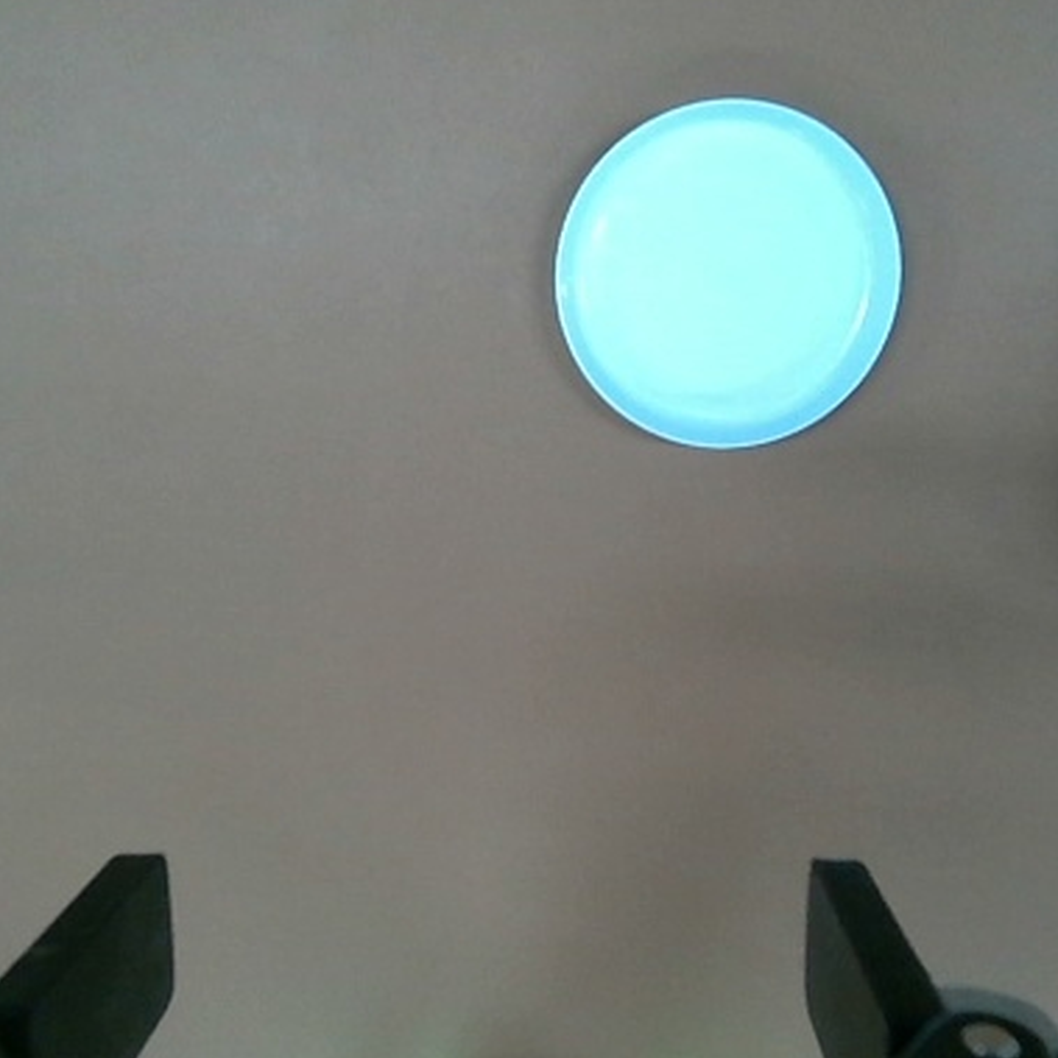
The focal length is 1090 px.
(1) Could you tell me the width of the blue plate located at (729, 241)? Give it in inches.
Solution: 7.3
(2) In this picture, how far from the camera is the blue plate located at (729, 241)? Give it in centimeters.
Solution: 59.3
